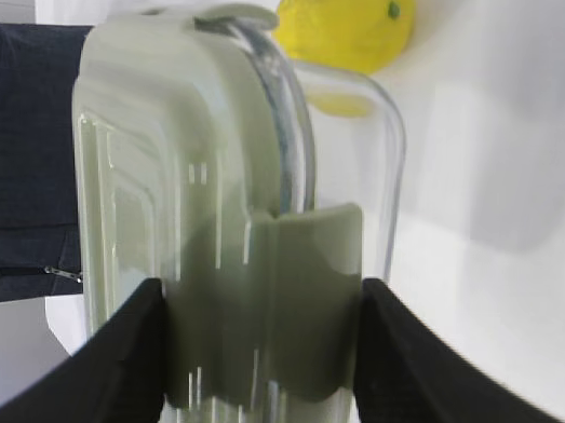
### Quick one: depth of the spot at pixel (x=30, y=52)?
Its depth is about 41.6 centimeters.

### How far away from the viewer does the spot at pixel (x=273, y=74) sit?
9.4 centimeters.

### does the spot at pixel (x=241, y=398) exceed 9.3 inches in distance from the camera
no

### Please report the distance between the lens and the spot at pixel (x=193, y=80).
Close to 9.7 centimeters.

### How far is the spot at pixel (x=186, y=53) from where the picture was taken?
It's roughly 9.9 centimeters from the lens.

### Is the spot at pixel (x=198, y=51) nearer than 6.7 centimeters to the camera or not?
no

